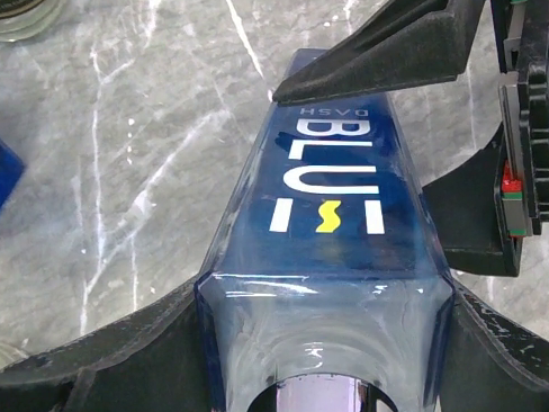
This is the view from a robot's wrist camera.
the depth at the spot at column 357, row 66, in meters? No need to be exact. 0.17 meters or so.
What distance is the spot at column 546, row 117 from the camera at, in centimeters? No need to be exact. I'd estimate 16 centimeters.
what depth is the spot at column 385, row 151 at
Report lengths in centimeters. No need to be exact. Looks like 18 centimeters.
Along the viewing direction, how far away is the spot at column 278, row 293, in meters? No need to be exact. Its depth is about 0.11 meters.
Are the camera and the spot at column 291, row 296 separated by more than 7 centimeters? yes
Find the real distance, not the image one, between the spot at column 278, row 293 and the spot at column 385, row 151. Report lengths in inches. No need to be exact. Somewhere around 3 inches.
